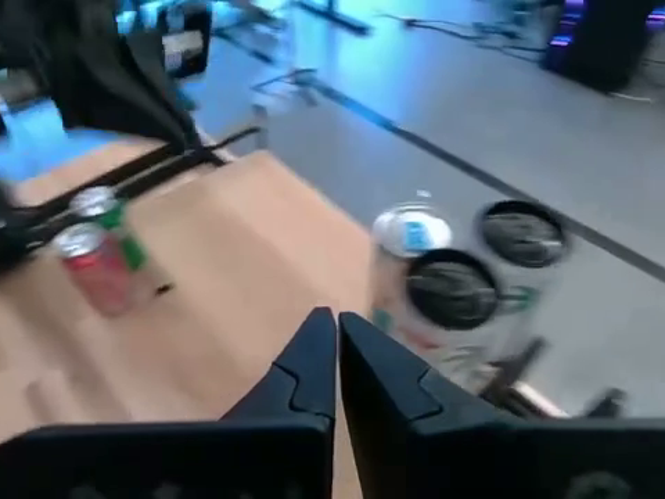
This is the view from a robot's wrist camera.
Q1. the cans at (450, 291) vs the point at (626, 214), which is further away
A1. the point at (626, 214)

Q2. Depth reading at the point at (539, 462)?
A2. roughly 0.036 m

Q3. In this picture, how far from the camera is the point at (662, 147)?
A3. roughly 2.175 m

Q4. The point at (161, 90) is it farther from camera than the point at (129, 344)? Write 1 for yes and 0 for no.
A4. 0

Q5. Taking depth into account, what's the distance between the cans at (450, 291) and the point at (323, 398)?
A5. roughly 0.190 m

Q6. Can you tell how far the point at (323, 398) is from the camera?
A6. roughly 0.064 m

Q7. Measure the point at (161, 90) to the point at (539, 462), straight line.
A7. roughly 0.259 m

